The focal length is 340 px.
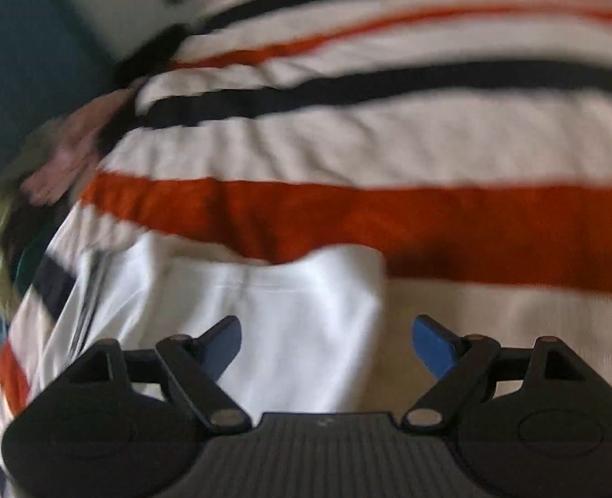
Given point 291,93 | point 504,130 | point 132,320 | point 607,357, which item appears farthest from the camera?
point 291,93

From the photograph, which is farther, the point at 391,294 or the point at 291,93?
the point at 291,93

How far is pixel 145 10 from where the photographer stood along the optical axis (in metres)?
1.205

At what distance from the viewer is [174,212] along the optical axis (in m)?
0.407

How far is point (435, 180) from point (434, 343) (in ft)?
0.592

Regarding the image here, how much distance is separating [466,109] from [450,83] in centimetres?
5.0

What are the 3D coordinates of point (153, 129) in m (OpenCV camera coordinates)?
(-0.300, -0.229, 0.582)

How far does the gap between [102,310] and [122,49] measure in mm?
1801

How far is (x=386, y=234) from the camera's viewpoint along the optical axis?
0.246m

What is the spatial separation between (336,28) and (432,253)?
1.685 feet

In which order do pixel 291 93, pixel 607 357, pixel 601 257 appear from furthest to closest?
pixel 291 93 > pixel 601 257 > pixel 607 357

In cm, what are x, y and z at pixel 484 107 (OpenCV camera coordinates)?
(16.2, -13.0, 25.9)

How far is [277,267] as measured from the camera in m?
0.267

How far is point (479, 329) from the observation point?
173mm

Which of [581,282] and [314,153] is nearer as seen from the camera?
[581,282]

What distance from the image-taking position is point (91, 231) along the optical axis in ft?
1.622

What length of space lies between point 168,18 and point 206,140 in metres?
1.314

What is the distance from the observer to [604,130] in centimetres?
18.5

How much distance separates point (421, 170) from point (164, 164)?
40.4 cm

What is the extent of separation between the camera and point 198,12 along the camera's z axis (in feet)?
3.861

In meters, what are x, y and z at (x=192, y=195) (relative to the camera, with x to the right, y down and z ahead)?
(-0.143, -0.066, 0.403)

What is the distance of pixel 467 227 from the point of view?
0.213m

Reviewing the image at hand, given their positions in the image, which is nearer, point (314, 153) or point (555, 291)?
point (555, 291)
